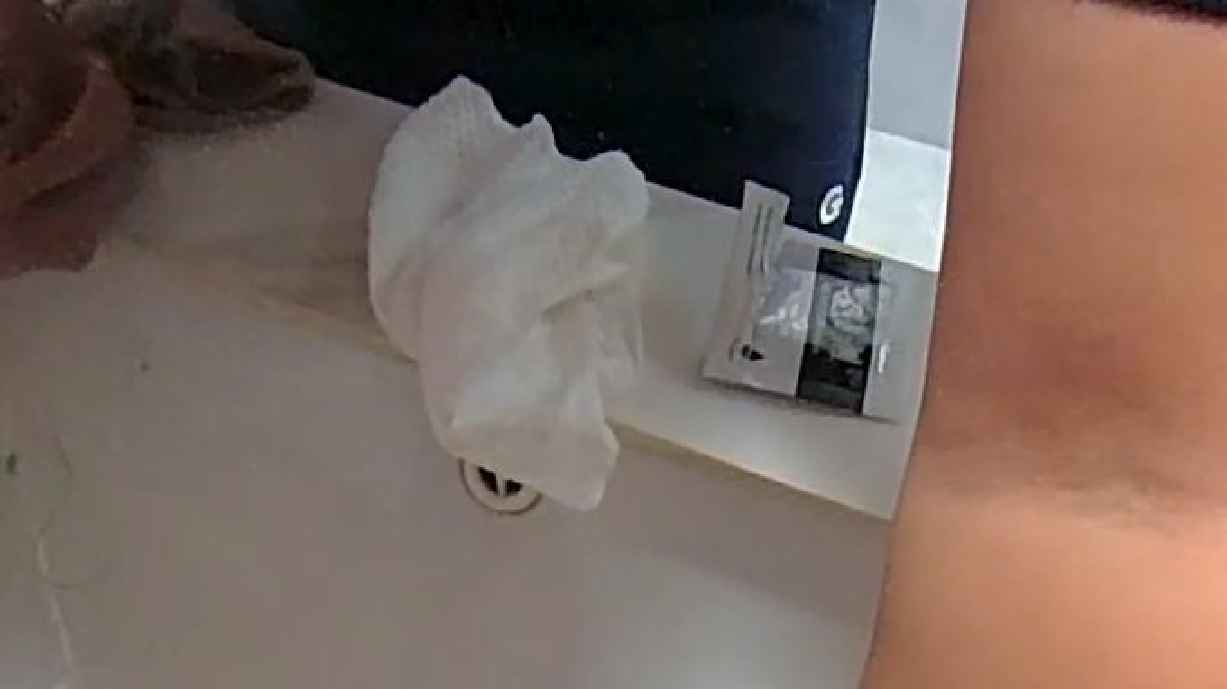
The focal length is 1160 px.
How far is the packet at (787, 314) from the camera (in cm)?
34.2
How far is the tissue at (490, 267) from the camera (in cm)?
35.3
